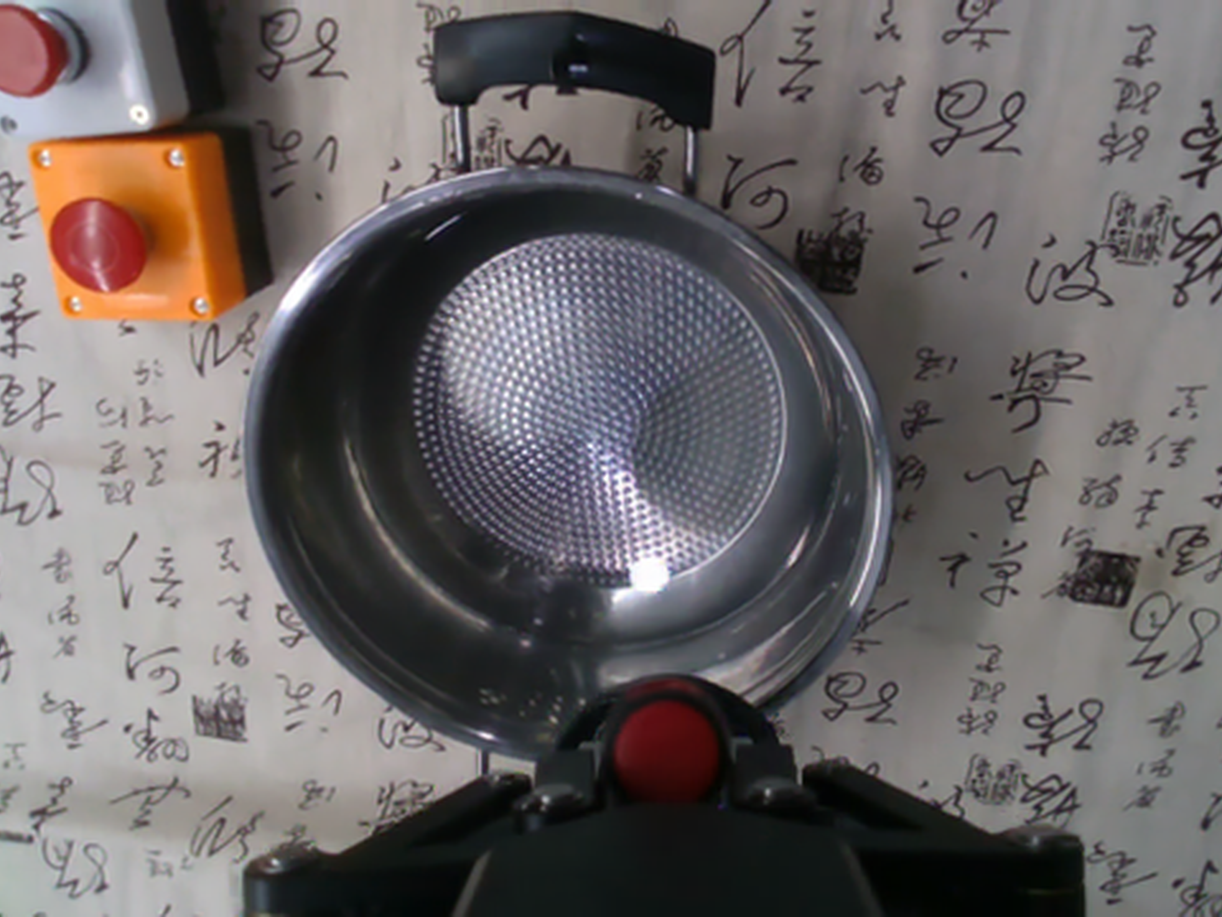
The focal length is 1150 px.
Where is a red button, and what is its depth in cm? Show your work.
Pixel: (98, 238)
Edge pixels: (68, 275), (128, 215)
Size in pixels = √((128 - 68)² + (275 - 215)²) = 85 px
Physical size ≈ 3.7 cm
Distance = focal length × physical size / size in pixels = 1150 × 3.7 / 85 = 50.1 cm
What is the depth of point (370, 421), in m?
0.564
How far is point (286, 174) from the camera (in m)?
0.548
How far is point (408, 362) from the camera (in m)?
0.565
